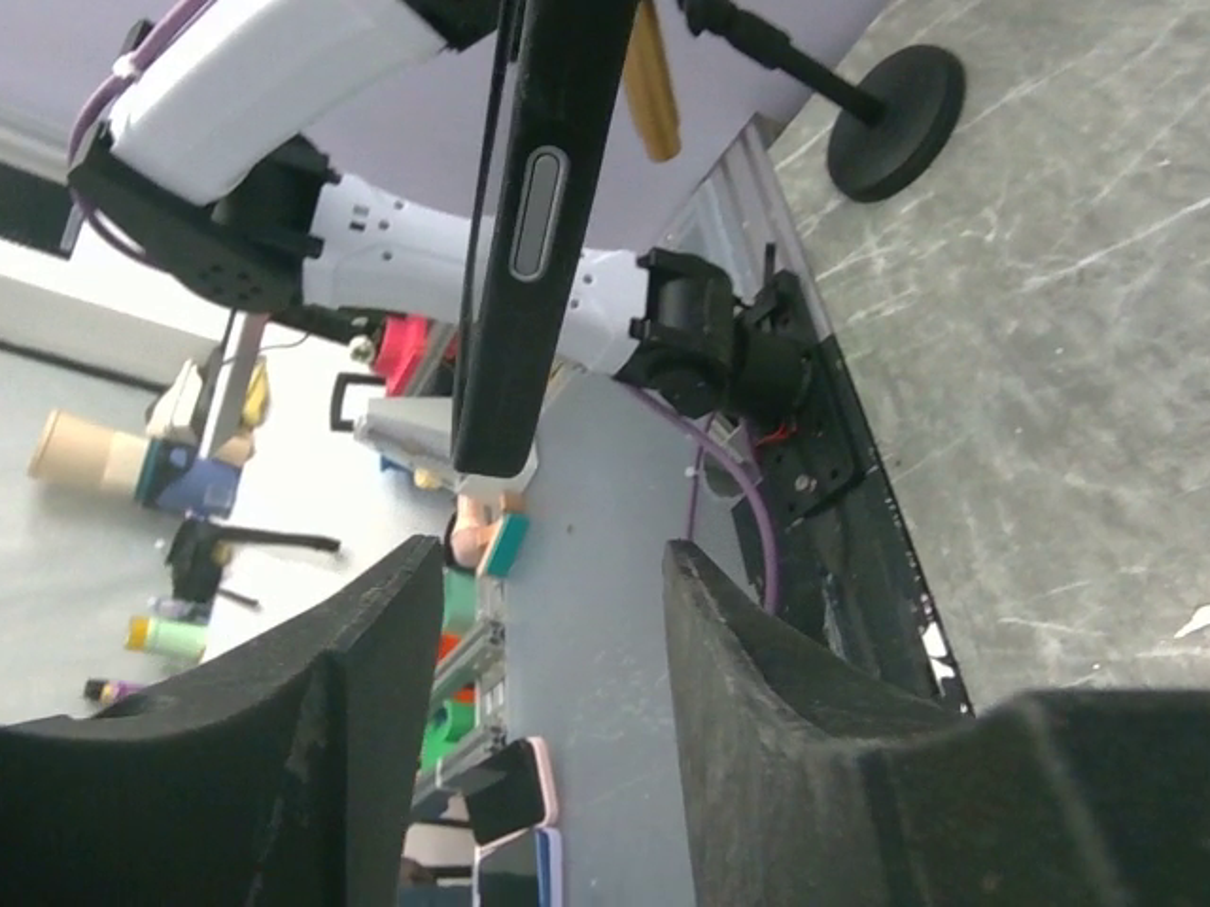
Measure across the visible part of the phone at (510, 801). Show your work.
True size ~ 6.8 cm
Edge pixels: (495, 755), (520, 830)
Size in the image = sqrt((520 - 495)**2 + (830 - 755)**2) = 79 px
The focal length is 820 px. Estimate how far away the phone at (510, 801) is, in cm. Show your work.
Depth = focal length * true size / size in the image = 820 * 6.8 / 79 = 70.6 cm
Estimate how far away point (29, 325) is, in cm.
295.8
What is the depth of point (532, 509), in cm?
92.6
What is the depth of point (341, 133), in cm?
71.3
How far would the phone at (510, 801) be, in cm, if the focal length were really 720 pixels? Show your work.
Depth = focal length * true size / size in the image = 720 * 6.8 / 79 = 62.0 cm
